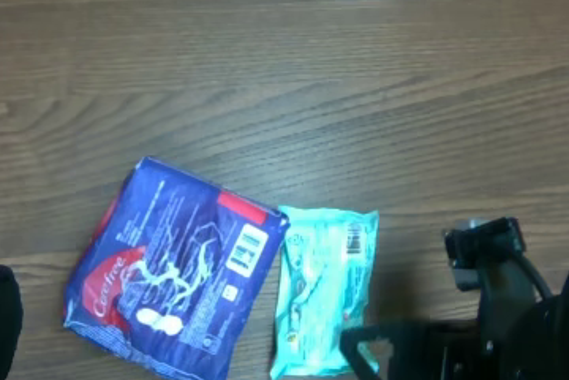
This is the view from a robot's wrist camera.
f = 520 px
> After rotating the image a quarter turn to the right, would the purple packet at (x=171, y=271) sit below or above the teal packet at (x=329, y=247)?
Above
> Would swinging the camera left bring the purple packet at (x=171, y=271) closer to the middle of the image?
Yes
